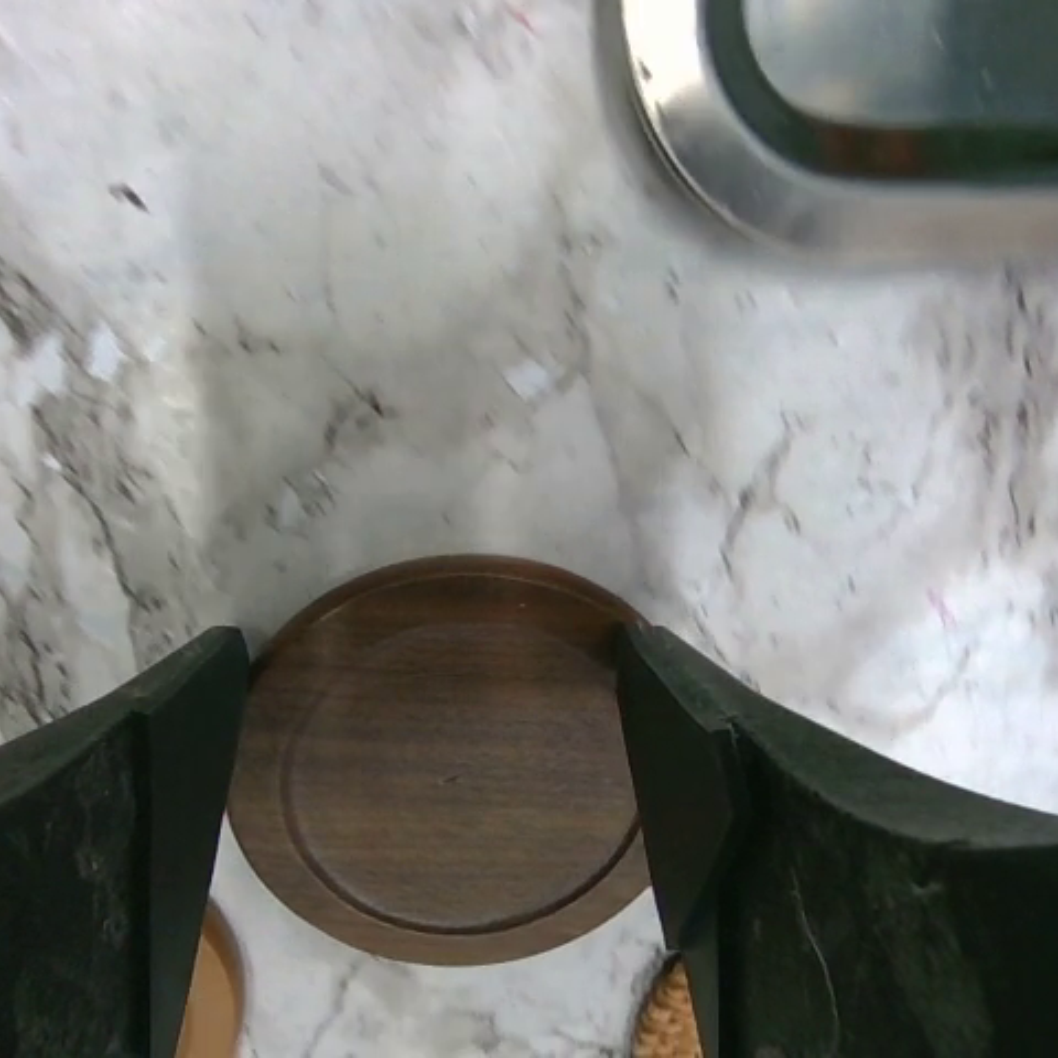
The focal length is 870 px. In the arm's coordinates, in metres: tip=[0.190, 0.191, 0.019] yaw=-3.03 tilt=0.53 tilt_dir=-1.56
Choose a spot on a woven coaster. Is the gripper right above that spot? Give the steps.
Woven coaster: at (666, 1026)
Where the gripper would land: (431, 639)
Gap right in the picture ≈ 0.051 m
Gap up in the picture ≈ -0.101 m
Picture right, in the arm's axes = (cos(yaw), sin(yaw)) = (cos(-3.03), sin(-3.03)) = (-0.994, -0.111)
Picture up, in the arm's axes = (-sin(yaw), cos(yaw)) = (0.111, -0.994)
Move = gap right × picture right + gap up × picture up = 0.051 × (-0.994, -0.111) + (-0.101) × (0.111, -0.994) = (-0.062, 0.095) m
New position = tip + move = (0.190, 0.191) + (-0.062, 0.095) = (0.128, 0.286) m
Length of the move = √((-0.062)² + 0.095²) = 0.113 m
Lined up (within 0.02 m)? 0.113 ≥ 0.02, so no
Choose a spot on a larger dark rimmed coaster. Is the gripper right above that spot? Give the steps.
Larger dark rimmed coaster: at (430, 803)
Where the gripper would land: (431, 639)
Gap right in the picture ≈ -0.001 m
Gap up in the picture ≈ -0.032 m
Picture right, in the arm's axes = (cos(yaw), sin(yaw)) = (cos(-3.03), sin(-3.03)) = (-0.994, -0.111)
Picture up, in the arm's axes = (-sin(yaw), cos(yaw)) = (0.111, -0.994)
Move = gap right × picture right + gap up × picture up = -0.001 × (-0.994, -0.111) + (-0.032) × (0.111, -0.994) = (-0.003, 0.032) m
New position = tip + move = (0.190, 0.191) + (-0.003, 0.032) = (0.187, 0.223) m
Length of the move = √((-0.003)² + 0.032²) = 0.032 m
Lined up (within 0.02 m)? 0.032 ≥ 0.02, so no
